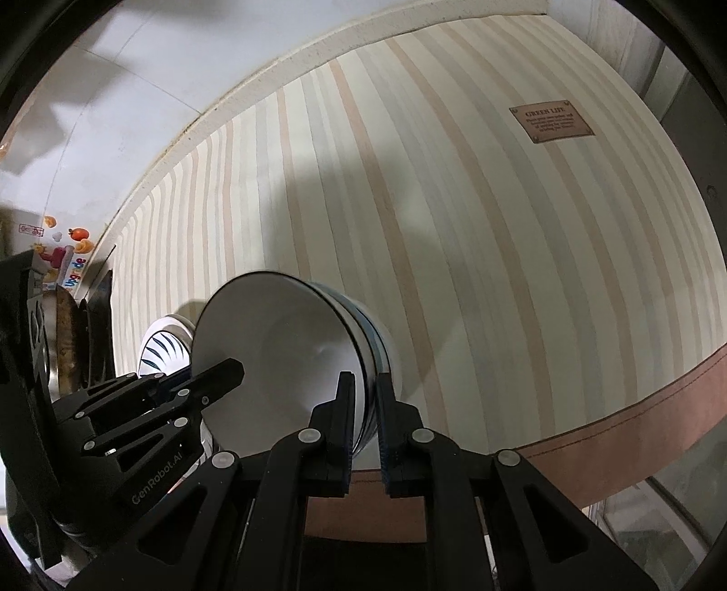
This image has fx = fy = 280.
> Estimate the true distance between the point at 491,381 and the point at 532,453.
It comes to 7.3 cm.
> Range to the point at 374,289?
Roughly 23.3 cm from the viewpoint.
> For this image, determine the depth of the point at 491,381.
It's 19.3 cm away.
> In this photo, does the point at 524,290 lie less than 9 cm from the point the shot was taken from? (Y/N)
N
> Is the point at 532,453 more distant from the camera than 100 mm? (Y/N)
Y
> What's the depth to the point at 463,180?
21.0 cm or so.
